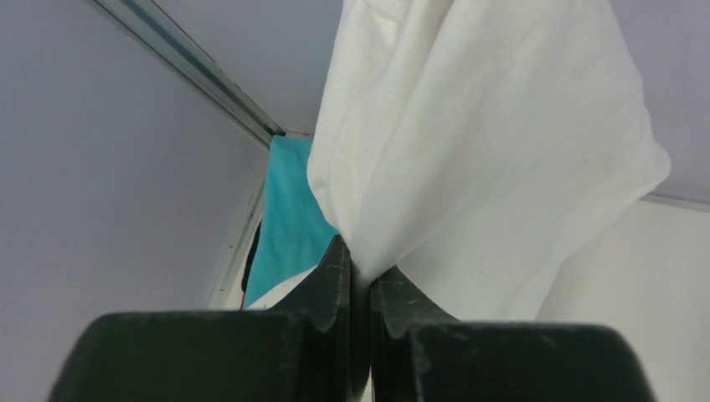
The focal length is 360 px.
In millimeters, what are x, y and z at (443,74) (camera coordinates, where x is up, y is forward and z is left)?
(37, 107, -24)

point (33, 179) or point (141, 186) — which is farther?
point (141, 186)

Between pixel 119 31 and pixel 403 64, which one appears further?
pixel 119 31

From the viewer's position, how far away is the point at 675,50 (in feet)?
0.700

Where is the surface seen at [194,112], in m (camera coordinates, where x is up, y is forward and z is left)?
(0.109, 0.444, 0.206)

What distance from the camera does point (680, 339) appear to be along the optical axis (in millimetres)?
310

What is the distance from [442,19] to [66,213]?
1.279ft

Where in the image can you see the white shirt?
(486, 151)

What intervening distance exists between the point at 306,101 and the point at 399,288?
394 millimetres

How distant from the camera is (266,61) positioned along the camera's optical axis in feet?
1.273

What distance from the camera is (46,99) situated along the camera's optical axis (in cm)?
30.8

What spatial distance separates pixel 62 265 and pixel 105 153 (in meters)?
0.116

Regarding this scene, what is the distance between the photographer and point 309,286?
0.094 metres

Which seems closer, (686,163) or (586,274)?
(686,163)

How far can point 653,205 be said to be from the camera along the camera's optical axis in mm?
350

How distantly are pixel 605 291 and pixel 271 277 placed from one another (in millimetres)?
321

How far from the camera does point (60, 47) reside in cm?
30.9

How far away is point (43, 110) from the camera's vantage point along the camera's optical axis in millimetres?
308
